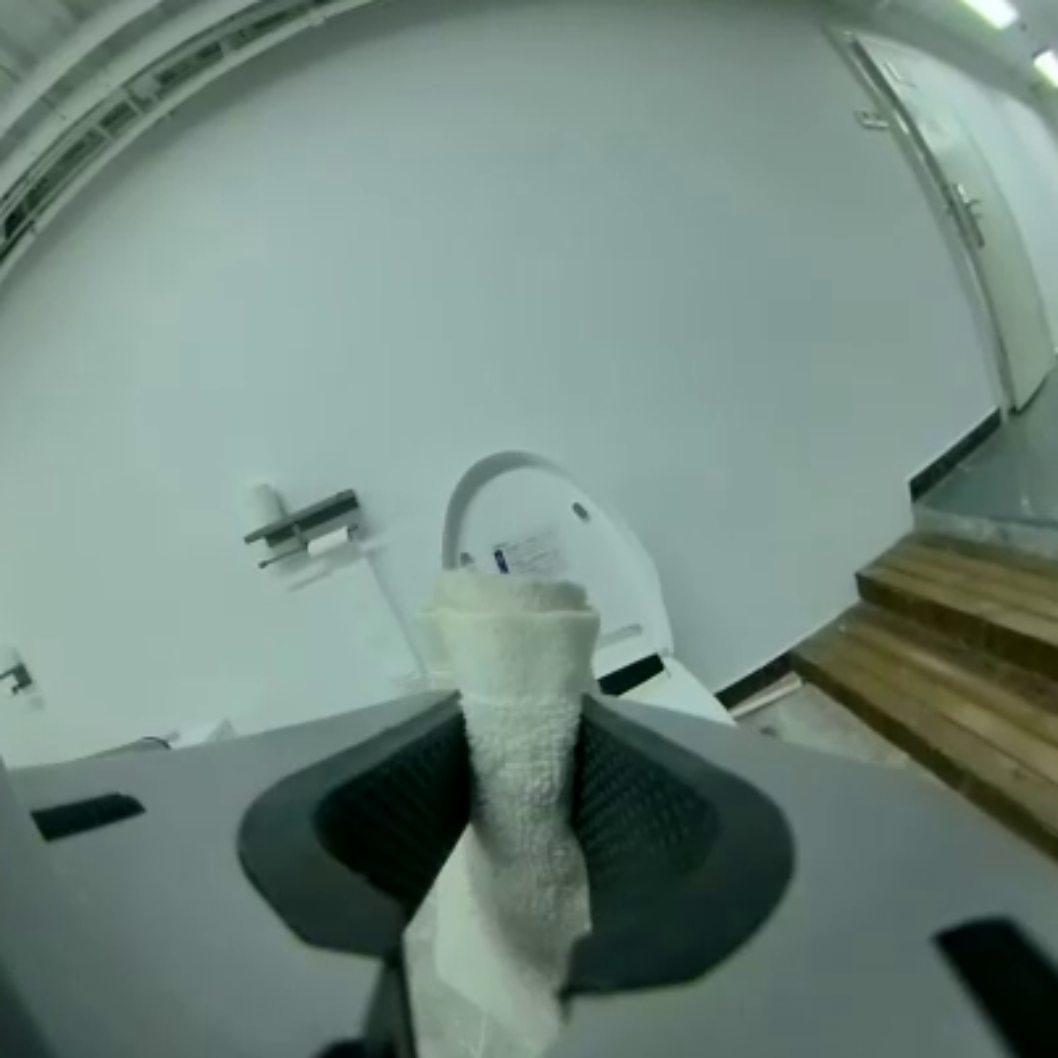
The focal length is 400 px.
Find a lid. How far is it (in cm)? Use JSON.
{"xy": [519, 517], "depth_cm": 83.8}
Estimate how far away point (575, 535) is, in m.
0.84
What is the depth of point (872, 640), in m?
0.93
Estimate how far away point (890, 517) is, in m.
1.07
